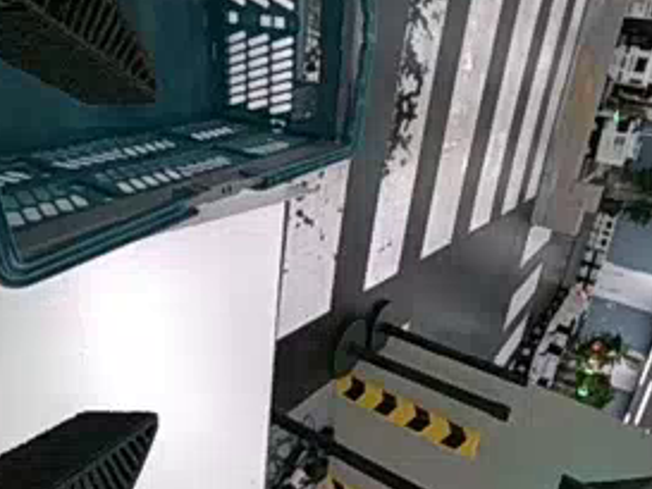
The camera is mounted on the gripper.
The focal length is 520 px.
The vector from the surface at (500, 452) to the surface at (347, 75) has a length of 2.42 m.
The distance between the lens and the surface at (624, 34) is 7.77 m.
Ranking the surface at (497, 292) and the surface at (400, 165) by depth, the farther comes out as the surface at (497, 292).
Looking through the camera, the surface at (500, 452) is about 2.40 m away.
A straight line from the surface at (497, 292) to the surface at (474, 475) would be 3.67 m long.
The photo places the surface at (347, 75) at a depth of 0.42 m.
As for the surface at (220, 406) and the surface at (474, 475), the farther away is the surface at (474, 475).
